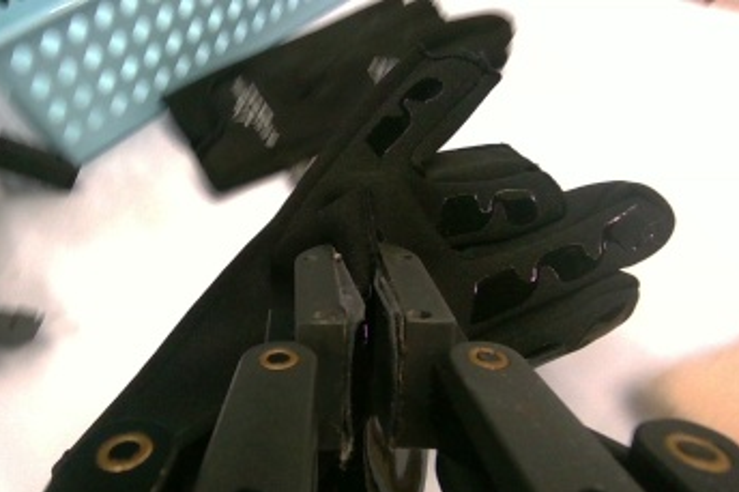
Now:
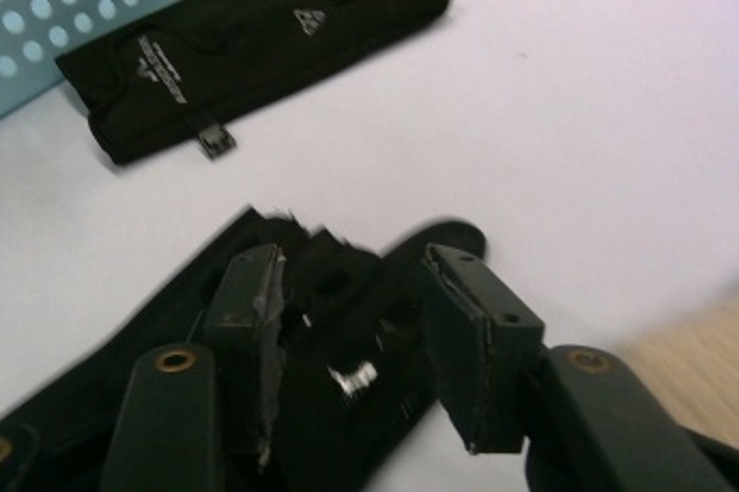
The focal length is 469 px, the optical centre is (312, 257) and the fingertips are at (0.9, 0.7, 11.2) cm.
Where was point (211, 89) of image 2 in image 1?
[301, 126]
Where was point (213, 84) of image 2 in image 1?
[303, 123]
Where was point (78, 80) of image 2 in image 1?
[184, 118]
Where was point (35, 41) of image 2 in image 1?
[142, 85]
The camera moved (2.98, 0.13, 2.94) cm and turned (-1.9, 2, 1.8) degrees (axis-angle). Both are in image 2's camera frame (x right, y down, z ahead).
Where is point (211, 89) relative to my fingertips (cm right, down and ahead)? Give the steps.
Match in image 1: (301, 126)
Lens distortion: small
Corrected for the turn = (301, 126) rotated by (1.9, -2, -1.8) degrees = (280, 110)
Disparity in x = 280 − 211 = 69 px
Pixels from centre = 280 − 312 = -32 px
Depth = (focal length × move right − pixels from centre × move ahead) / disparity = (469 × 2.98 − (-32) × 2.94) / 69 = (1397.62 − (-94.08)) / 69 = 1491.7 / 69 = 21.6 cm
Right of the camera = (x − centre x) × depth / focal length = (211 − 312) × 21.6 / 469 = -4.7 cm
Down from the camera = (y − centre y) × depth / focal length = (89 − 257) × 21.6 / 469 = -7.7 cm
Offset = (right, down, depth) − fingertips = (-4.7, -7.7, 21.6) − (0.9, 0.7, 11.2) = (-5.6, -8.4, 10.4) cm
Between the fingers? no
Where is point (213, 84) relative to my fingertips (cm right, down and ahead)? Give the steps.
Match in image 1: (303, 123)
Lens distortion: small
Corrected for the turn = (303, 123) rotated by (1.9, -2, -1.8) degrees = (282, 106)
Disparity in x = 282 − 213 = 69 px
Pixels from centre = 282 − 312 = -30 px
Depth = (focal length × move right − pixels from centre × move ahead) / disparity = (469 × 2.98 − (-30) × 2.94) / 69 = (1397.62 − (-88.2)) / 69 = 1485.82 / 69 = 21.5 cm
Right of the camera = (x − centre x) × depth / focal length = (213 − 312) × 21.5 / 469 = -4.5 cm
Down from the camera = (y − centre y) × depth / focal length = (84 − 257) × 21.5 / 469 = -7.9 cm
Offset = (right, down, depth) − fingertips = (-4.5, -7.9, 21.5) − (0.9, 0.7, 11.2) = (-5.4, -8.6, 10.3) cm
Between the fingers? no
